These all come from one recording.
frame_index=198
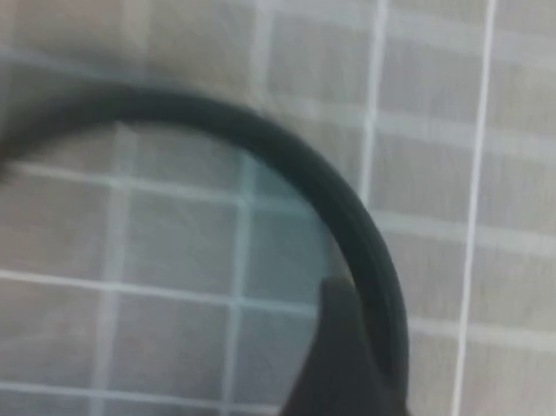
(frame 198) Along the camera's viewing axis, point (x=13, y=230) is 275 millimetres out.
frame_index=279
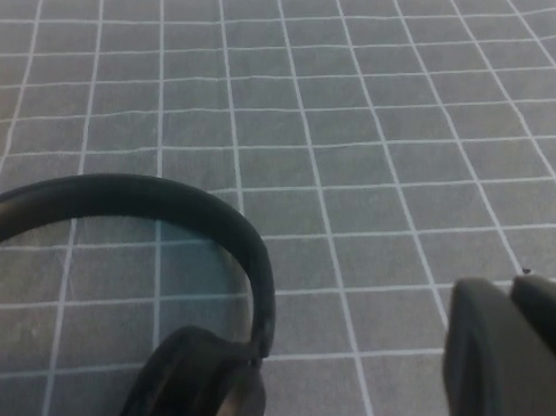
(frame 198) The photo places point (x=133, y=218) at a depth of 286 millimetres.
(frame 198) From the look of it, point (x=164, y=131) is 294 millimetres from the camera.
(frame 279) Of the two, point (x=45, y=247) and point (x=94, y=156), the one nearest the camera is point (x=45, y=247).
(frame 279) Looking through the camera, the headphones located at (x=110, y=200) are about 420 millimetres away.
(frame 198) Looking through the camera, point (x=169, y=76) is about 292 millimetres away.
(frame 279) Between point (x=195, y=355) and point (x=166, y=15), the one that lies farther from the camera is point (x=166, y=15).
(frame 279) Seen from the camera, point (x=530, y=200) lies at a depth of 458 millimetres.
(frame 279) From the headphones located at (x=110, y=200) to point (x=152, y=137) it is 81 millimetres.
